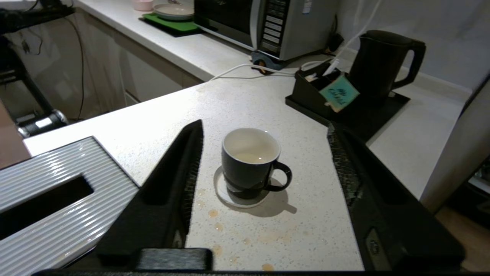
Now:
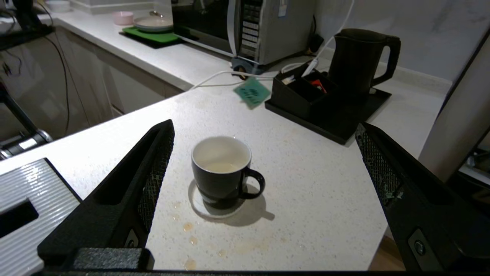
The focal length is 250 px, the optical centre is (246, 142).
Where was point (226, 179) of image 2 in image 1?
[255, 170]
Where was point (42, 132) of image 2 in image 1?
[57, 112]
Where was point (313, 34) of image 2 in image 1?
[333, 33]
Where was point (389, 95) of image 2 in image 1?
[408, 99]
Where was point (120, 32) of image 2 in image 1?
[140, 18]
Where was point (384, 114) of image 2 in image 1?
[402, 118]
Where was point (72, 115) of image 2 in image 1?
[86, 98]
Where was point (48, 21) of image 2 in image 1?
[68, 2]
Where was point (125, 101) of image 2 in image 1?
[139, 87]
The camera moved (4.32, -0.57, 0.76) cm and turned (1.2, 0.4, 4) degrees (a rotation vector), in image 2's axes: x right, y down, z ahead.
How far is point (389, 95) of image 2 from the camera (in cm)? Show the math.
Match in image 1: (408, 99)
Lens distortion: small
With the camera's turn undone = (408, 99) rotated by (-1.2, -0.4, -4) degrees = (402, 94)
Parallax in x = 402 − 389 = 13 px
Pixels from centre = 402 − 246 = 156 px
Depth = (focal length × move right − pixels from centre × move ahead) ÷ parallax = (250 × 4.32 − 156 × 0.76) ÷ 13 = (1080 − 118.56) ÷ 13 = 961.44 ÷ 13 = 74.0 cm
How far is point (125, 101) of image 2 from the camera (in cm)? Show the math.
Match in image 1: (139, 87)
Lens distortion: small
With the camera's turn undone = (139, 87) rotated by (-1.2, -0.4, -4) degrees = (134, 100)
Parallax in x = 134 − 125 = 9 px, too small to triangulate
Depth ≈ 119.2 cm
